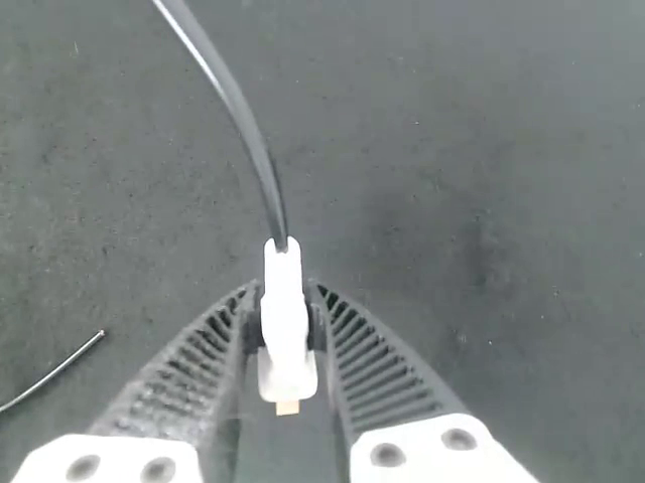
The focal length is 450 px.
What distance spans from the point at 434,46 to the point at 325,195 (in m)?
0.114

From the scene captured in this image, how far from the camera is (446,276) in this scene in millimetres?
232

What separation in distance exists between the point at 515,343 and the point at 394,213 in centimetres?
8.8

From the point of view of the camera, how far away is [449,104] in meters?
0.258

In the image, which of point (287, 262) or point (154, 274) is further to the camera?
point (154, 274)

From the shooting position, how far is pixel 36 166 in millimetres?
226

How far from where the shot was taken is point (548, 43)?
0.274 m

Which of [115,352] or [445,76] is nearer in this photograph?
[115,352]

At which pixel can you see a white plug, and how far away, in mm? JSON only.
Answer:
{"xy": [284, 336], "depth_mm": 119}

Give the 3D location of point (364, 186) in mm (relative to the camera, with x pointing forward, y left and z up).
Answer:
(240, -17, 29)

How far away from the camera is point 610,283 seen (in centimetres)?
24.0

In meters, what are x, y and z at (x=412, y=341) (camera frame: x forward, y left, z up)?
(0.221, -0.039, -0.049)

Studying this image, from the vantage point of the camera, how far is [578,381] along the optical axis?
225 mm

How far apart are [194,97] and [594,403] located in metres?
0.257

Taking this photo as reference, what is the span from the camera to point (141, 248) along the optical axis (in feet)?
0.721

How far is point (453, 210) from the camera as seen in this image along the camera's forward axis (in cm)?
24.1

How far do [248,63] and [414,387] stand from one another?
217 mm
